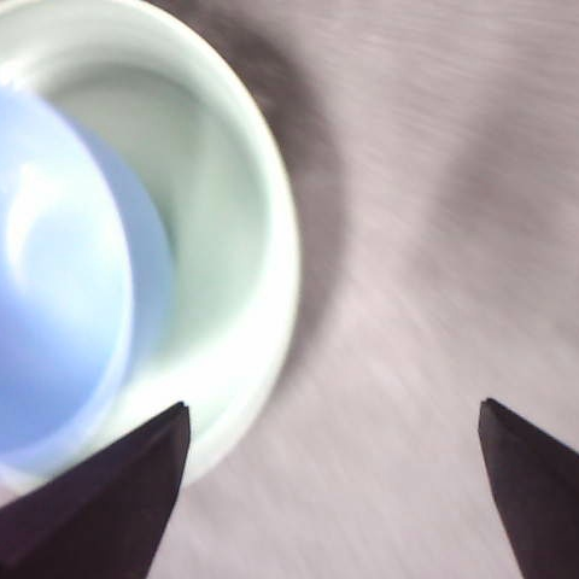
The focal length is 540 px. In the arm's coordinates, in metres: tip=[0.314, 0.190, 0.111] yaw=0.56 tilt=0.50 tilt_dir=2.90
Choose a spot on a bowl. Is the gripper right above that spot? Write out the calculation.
Bowl: at (57, 262)
Spot straight below the gripper: (410, 367)
Offset right in the image ≈ -0.143 m
Offset up in the image ≈ 0.035 m
Image right, in the arm's axes = (cos(yaw), sin(yaw)) = (cos(0.56), sin(0.56)) = (0.847, 0.531)
Image up, in the arm's axes = (-sin(yaw), cos(yaw)) = (-0.531, 0.847)
Move = offset right × image right + offset up × image up = -0.143 × (0.847, 0.531) + 0.035 × (-0.531, 0.847) = (-0.140, -0.046) m
New position = tip + move = (0.314, 0.190) + (-0.140, -0.046) = (0.174, 0.144) m
Length of the move = √((-0.140)² + (-0.046)²) = 0.147 m
Lined up (within 0.02 m)? 0.147 ≥ 0.02, so no
